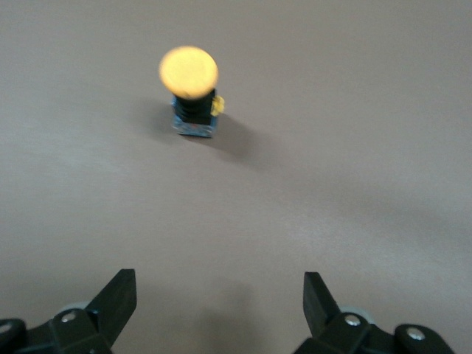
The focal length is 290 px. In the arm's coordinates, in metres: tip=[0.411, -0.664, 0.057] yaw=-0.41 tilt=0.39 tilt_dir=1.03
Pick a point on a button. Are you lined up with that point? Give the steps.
Button: at (192, 88)
Spot straight below the gripper: (221, 283)
Gap right in the image ≈ -0.019 m
Gap up in the image ≈ 0.124 m
Image right, in the arm's axes = (cos(yaw), sin(yaw)) = (cos(-0.41), sin(-0.41)) = (0.917, -0.399)
Image up, in the arm's axes = (-sin(yaw), cos(yaw)) = (0.399, 0.917)
Move = gap right · image right + gap up · image up = -0.019 · (0.917, -0.399) + 0.124 · (0.399, 0.917) = (0.032, 0.121) m
Goal = tip + move = (0.411, -0.664) + (0.032, 0.121) = (0.443, -0.543) m
Distance to move = √(0.032² + 0.121²) = 0.125 m
Lined up (within 0.02 m)? 0.125 ≥ 0.02, so no
